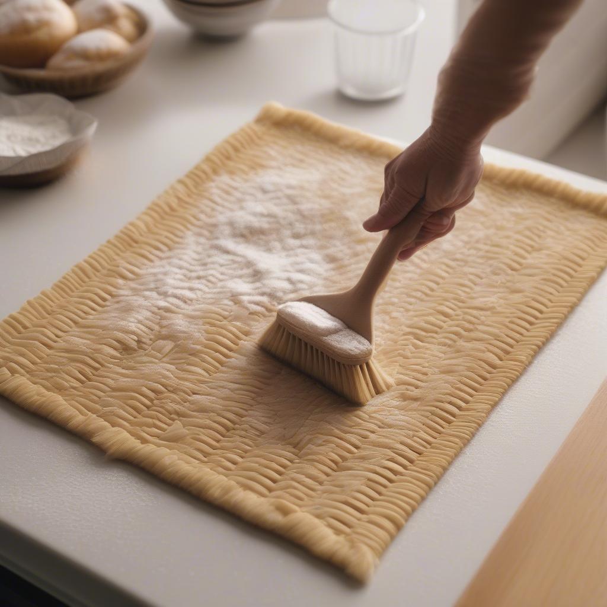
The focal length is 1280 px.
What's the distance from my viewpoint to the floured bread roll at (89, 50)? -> Close to 4.9 ft.
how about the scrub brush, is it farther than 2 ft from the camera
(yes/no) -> yes
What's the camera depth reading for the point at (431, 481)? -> 3.5 ft, roughly.
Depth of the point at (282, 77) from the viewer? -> 5.3 ft.
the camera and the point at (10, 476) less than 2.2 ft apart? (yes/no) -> no
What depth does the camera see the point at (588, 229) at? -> Roughly 4.3 ft from the viewpoint.
